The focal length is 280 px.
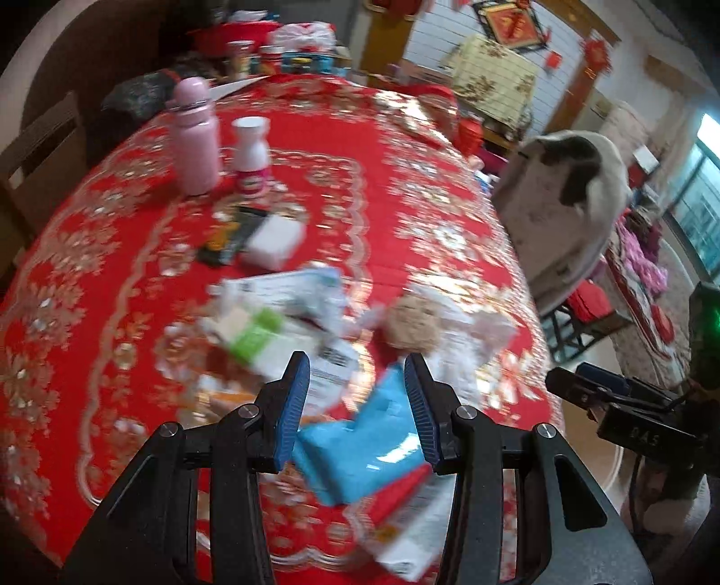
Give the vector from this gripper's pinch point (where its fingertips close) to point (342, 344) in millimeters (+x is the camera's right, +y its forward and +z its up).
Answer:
(-12, 105, -8)

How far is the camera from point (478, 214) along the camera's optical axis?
455mm

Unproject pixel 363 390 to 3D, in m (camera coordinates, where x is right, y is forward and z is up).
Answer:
(0.007, 0.236, -0.085)

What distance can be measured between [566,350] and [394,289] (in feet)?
5.60

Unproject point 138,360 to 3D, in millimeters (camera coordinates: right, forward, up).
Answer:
(-205, 196, -62)

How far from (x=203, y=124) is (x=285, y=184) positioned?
0.514 feet

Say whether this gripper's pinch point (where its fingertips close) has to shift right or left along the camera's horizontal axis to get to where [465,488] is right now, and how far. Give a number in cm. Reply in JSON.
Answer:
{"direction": "right", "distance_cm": 2.6}

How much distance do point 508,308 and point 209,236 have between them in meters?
0.40

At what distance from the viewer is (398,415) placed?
8.05 inches

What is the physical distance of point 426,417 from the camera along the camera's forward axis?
0.08 m

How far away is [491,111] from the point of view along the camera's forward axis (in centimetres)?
209.3

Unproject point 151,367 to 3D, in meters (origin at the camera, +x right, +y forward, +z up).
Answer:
(-0.188, 0.198, -0.067)

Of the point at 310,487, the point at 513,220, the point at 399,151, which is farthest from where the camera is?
the point at 513,220

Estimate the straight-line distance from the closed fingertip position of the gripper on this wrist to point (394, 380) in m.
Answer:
0.10

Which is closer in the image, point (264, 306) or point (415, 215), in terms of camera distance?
point (264, 306)

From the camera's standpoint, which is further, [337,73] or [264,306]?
[337,73]

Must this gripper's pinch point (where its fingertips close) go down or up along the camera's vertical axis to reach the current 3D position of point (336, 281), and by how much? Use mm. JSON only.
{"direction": "up", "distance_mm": 48}

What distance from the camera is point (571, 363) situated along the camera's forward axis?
132.4 centimetres

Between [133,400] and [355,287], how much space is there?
10.07 inches

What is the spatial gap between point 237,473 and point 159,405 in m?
0.20

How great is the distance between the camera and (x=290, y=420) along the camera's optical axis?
0.272ft

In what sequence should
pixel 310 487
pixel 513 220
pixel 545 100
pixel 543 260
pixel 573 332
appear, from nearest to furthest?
pixel 310 487, pixel 543 260, pixel 513 220, pixel 573 332, pixel 545 100

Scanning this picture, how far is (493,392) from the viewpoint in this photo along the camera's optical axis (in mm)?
260

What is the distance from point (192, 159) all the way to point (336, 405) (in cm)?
34.0

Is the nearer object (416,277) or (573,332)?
(416,277)

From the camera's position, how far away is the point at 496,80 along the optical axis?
1796mm

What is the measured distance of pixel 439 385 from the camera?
0.312 feet
